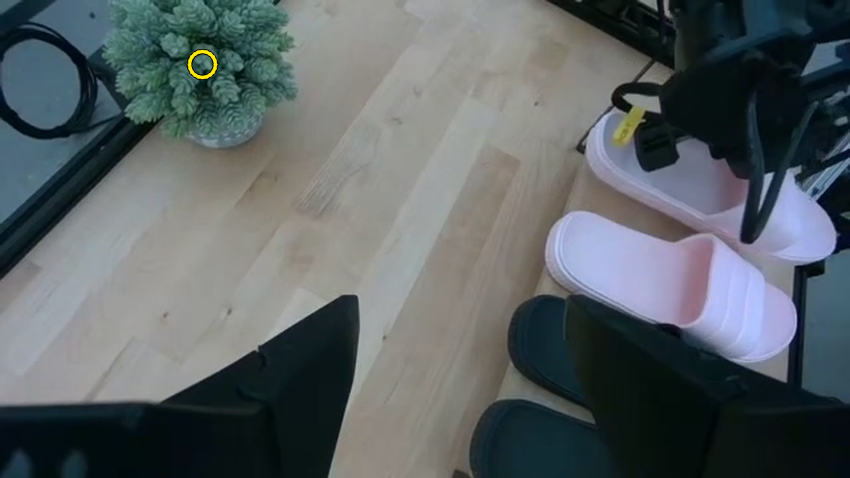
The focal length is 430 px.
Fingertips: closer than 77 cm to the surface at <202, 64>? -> yes
